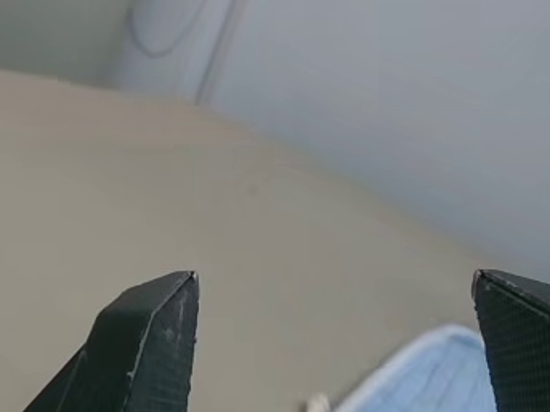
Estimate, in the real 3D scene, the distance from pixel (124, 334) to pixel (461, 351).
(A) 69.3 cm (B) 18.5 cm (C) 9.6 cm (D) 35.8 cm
(D)
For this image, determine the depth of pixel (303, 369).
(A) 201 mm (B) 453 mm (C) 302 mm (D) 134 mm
(C)
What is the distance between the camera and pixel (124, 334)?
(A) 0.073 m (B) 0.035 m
(A)
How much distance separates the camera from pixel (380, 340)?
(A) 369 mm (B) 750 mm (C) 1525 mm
(A)
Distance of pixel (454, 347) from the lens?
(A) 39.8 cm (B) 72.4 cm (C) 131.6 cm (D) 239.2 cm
(A)
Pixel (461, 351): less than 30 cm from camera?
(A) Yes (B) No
(B)
